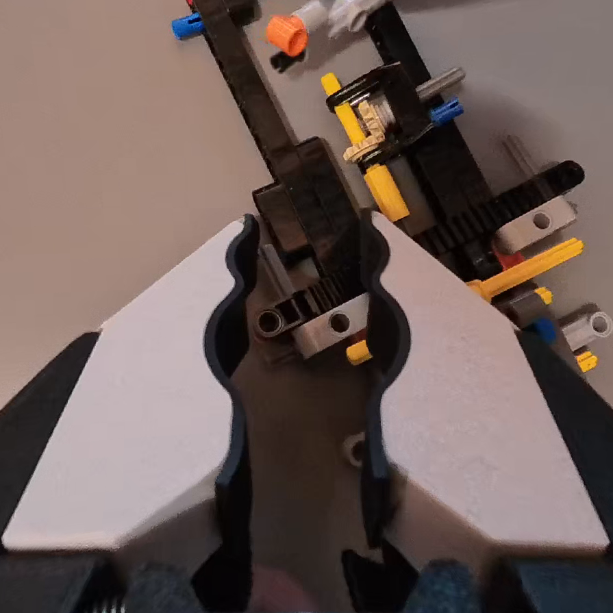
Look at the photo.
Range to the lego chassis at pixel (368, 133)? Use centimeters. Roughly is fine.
Maybe 16cm.
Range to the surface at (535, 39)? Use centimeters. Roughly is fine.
Maybe 18cm.
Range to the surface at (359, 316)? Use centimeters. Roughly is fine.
Maybe 14cm.
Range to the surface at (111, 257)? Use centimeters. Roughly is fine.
Maybe 15cm.
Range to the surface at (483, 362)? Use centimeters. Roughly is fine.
Maybe 9cm.
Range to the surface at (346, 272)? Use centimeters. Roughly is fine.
Maybe 15cm.
